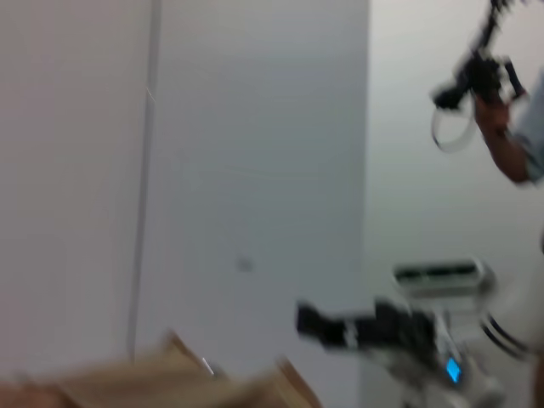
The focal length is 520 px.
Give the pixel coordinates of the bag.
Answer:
(178, 377)

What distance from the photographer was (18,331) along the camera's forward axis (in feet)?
2.074

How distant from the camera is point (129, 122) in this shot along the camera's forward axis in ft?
2.895

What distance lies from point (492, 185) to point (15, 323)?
51.26 inches

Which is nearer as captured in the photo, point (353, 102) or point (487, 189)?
point (353, 102)

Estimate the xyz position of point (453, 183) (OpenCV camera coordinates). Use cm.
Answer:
(54.7, -6.8, 152.4)

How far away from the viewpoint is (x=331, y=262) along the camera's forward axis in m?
0.929

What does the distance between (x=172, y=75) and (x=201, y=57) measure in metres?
0.069

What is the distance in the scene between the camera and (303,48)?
3.214 feet

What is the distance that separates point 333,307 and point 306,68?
0.444 meters

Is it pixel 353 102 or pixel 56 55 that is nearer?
pixel 56 55

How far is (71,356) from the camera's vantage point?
0.750m

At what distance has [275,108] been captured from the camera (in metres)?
0.982

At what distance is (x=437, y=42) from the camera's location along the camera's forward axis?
4.700 ft

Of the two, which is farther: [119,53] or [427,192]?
[427,192]

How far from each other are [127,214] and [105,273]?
11.5 centimetres

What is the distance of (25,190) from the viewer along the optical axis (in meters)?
0.628

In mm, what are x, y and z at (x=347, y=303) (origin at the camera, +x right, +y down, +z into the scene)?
(143, 171, 915)
